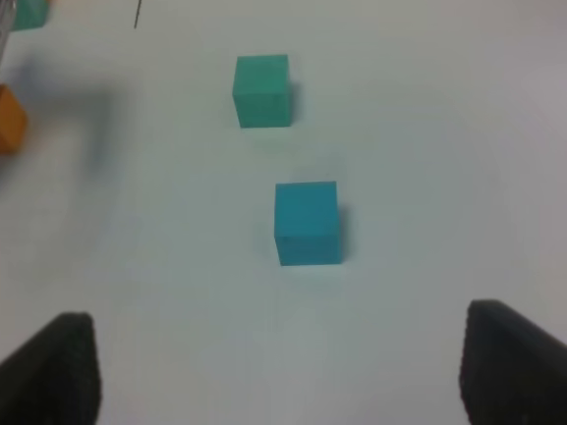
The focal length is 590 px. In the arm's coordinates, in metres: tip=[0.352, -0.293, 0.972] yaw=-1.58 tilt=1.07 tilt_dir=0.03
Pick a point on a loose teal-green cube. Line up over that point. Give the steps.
Loose teal-green cube: at (262, 90)
Going straight down, the gripper lands: below the picture
Offset right in the picture ≈ -0.006 m
Offset up in the picture ≈ 0.272 m
Picture right, in the arm's axes = (cos(yaw), sin(yaw)) = (cos(-1.58), sin(-1.58)) = (-0.009, -1.000)
Picture up, in the arm's axes = (-sin(yaw), cos(yaw)) = (1.000, -0.009)
Move = offset right × picture right + offset up × picture up = -0.006 × (-0.009, -1.000) + 0.272 × (1.000, -0.009) = (0.272, 0.004) m
New position = tip + move = (0.352, -0.293) + (0.272, 0.004) = (0.624, -0.289) m
Distance to move = √(0.272² + 0.004²) = 0.272 m
Lined up before the move (within 0.02 m)? 0.272 ≥ 0.02, so no
